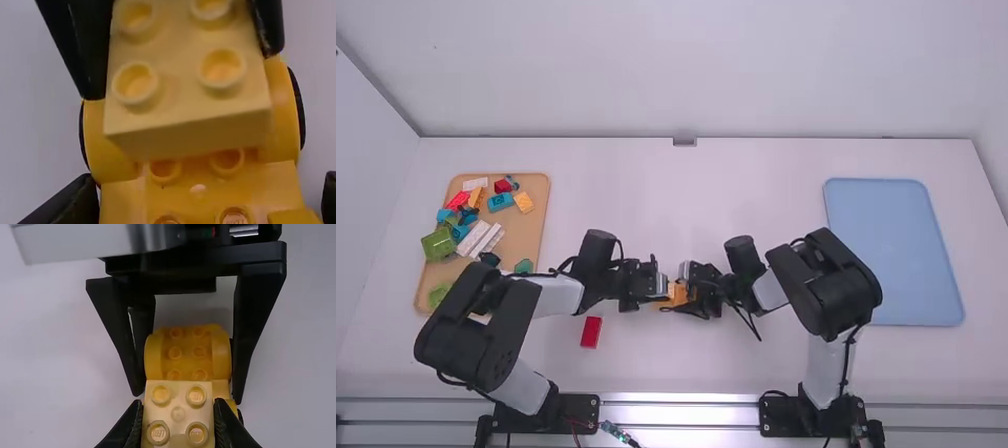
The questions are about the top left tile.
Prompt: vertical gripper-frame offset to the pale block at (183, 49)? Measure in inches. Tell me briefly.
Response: Target offset 1.7 inches up.

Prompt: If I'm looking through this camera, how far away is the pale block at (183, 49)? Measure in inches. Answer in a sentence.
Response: It's 3.0 inches away.

